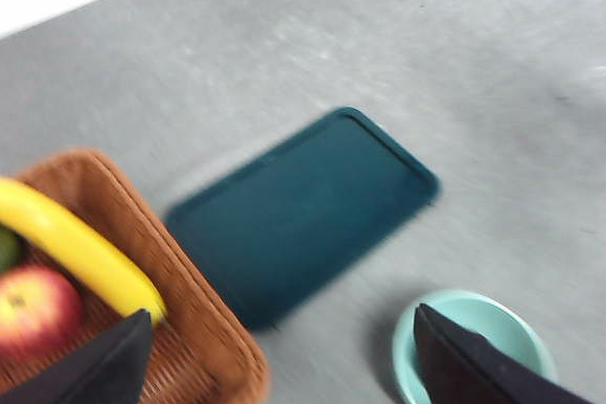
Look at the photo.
**So in this shot, is the wicker basket @ 204,373 right or left of the banana?**
right

**in this photo, which way does the banana have to slide to end up at the dark flat tray @ 303,209: right or left?**
right

**If the gripper's fingertips can travel only 70 centimeters, is the red-orange fruit @ 28,309 out of reach?**
nope

**Tell me if the wicker basket @ 204,373 is up or down from the banana in this photo.**
down

**With the dark flat tray @ 303,209 as the fixed target, is the red-orange fruit @ 28,309 moved down or up in the image?**
up

